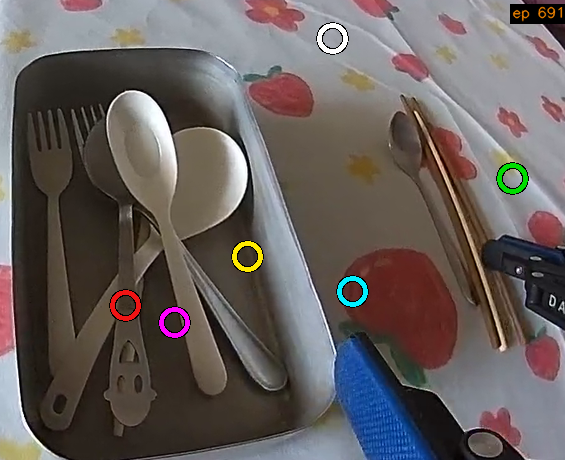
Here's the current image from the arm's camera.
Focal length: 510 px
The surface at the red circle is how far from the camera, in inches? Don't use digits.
Nine inches
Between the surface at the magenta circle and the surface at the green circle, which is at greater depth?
The surface at the green circle
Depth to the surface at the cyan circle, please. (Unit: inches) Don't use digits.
Eleven inches
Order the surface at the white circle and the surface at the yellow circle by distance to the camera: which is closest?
The surface at the yellow circle
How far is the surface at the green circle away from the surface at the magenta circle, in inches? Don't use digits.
Twelve inches
